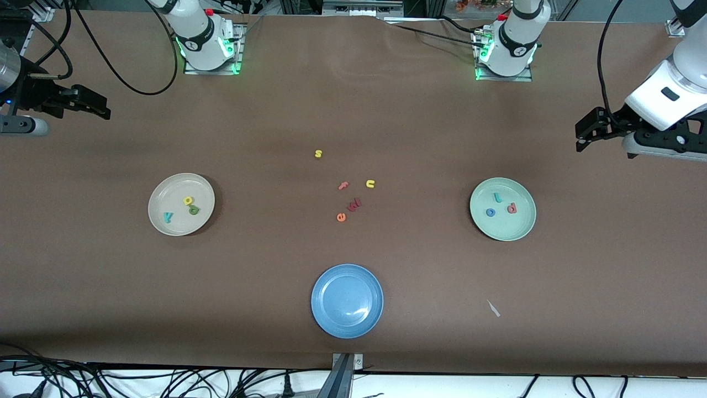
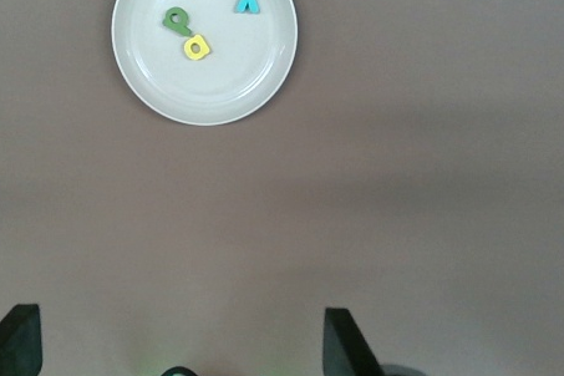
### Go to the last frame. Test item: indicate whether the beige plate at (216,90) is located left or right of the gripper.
Looks like right.

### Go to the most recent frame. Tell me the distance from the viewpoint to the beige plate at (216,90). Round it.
22 in or so.

